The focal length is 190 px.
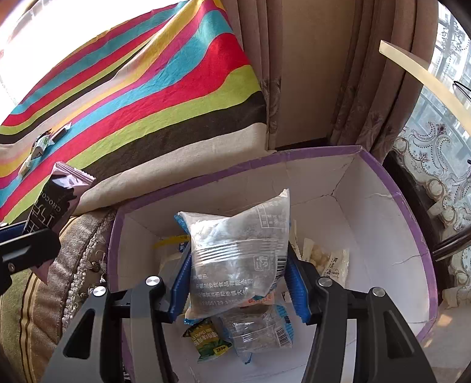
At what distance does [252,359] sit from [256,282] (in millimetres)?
195

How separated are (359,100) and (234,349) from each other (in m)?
0.781

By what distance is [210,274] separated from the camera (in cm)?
8.5

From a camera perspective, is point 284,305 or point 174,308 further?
point 284,305

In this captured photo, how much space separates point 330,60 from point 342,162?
578mm

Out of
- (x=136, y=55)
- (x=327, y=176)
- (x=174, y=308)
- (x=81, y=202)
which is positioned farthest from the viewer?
(x=136, y=55)

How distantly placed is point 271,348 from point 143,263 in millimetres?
185

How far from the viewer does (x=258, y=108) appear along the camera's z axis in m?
0.187

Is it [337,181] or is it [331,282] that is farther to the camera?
[337,181]

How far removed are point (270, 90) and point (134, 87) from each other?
439 mm

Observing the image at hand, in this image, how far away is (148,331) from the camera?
0.150ft

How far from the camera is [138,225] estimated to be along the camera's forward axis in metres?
0.203

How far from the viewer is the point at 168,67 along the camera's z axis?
26.1 centimetres

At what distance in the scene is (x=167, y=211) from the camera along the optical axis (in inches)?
8.27

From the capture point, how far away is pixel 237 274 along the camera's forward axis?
8.2 centimetres

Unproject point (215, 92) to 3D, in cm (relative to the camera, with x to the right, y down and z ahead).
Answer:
(-2.5, -12.7, 21.7)

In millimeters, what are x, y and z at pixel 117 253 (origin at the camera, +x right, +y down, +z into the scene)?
(-122, 62, 158)

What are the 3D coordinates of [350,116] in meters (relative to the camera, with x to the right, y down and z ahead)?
(0.467, -0.310, 0.616)

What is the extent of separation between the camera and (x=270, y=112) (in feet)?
2.081

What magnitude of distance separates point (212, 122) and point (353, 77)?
70.2cm

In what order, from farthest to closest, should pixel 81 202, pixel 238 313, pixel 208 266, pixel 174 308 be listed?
pixel 238 313
pixel 81 202
pixel 208 266
pixel 174 308

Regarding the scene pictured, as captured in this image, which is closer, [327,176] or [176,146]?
[176,146]

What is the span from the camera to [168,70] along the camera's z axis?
0.260m
